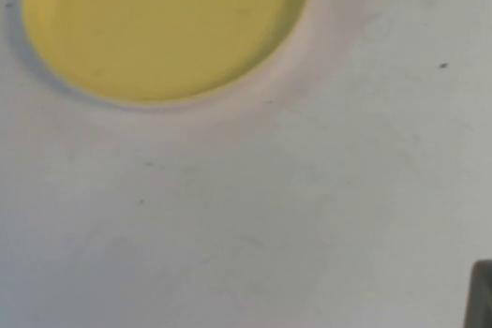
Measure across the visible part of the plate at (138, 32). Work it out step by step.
Real span ≈ 17.0 cm
Edges: (27, 32), (290, 32)
Apparent span = 290 − 27 = 263 px
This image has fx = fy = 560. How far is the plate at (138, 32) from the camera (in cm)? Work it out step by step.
Depth = focal length × real span ÷ apparent span = 560 × 17.0 ÷ 263 = 36.2 cm
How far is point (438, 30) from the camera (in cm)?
37.4
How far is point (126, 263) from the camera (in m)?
0.319
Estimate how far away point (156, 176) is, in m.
0.340
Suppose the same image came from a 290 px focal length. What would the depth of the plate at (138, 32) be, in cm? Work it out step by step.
Depth = focal length × real span ÷ apparent span = 290 × 17.0 ÷ 263 = 18.7 cm
